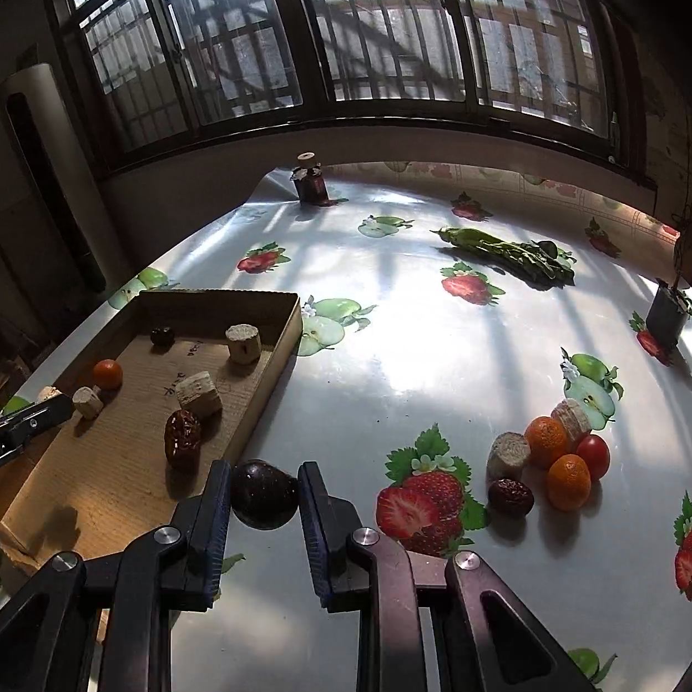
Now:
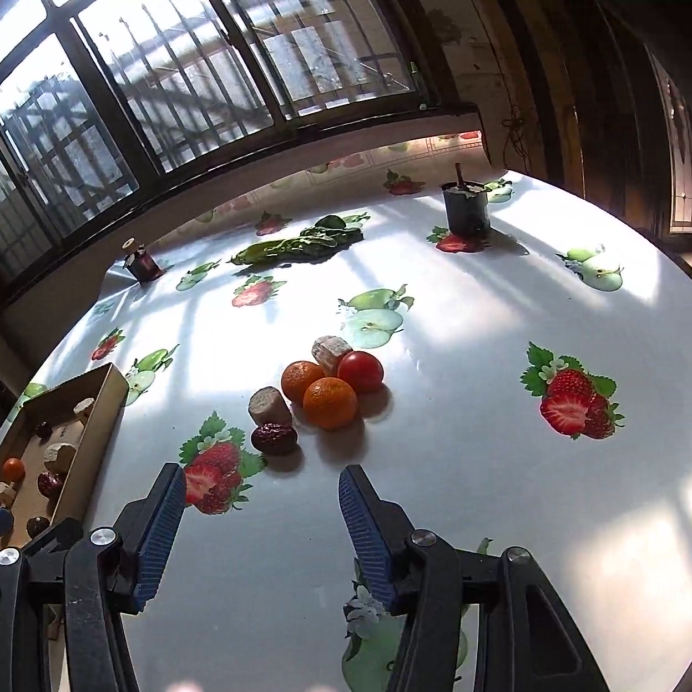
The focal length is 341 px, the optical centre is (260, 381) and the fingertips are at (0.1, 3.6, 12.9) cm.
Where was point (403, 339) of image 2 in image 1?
[614, 431]
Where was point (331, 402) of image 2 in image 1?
[580, 488]
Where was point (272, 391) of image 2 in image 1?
[523, 442]
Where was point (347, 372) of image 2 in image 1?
[586, 455]
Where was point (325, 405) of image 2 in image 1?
[577, 489]
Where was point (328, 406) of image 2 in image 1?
[577, 491]
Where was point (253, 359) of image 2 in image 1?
[478, 375]
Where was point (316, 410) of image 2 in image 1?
[562, 489]
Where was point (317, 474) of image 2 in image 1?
[539, 557]
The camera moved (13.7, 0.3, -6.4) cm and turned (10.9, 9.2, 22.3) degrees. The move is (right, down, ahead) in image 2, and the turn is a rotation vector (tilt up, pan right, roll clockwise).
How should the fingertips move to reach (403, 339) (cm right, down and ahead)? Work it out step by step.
Same point in image 1: (614, 431)
Lens distortion: too large to triangulate
Estimated depth ≈ 26.1 cm
Right of the camera ≈ 11.7 cm
Down from the camera ≈ -3.5 cm
From the fingertips = (right, down, depth) - fingertips = (11.7, -3.5, 26.1) - (0.1, 3.6, 12.9) = (11.6, -7.1, 13.2) cm
Is that point where the fingertips would close? no
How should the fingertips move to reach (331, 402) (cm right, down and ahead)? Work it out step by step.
Same point in image 1: (580, 488)
Lens distortion: too large to triangulate
Estimated depth ≈ 21.5 cm
Right of the camera = (x - centre x) × depth / focal length = (331 - 260) × 21.5 / 341 = 4.5 cm
Down from the camera = (y - centre y) × depth / focal length = (402 - 381) × 21.5 / 341 = 1.3 cm
From the fingertips = (right, down, depth) - fingertips = (4.5, 1.3, 21.5) - (0.1, 3.6, 12.9) = (4.4, -2.3, 8.6) cm
Is that point where the fingertips would close? no
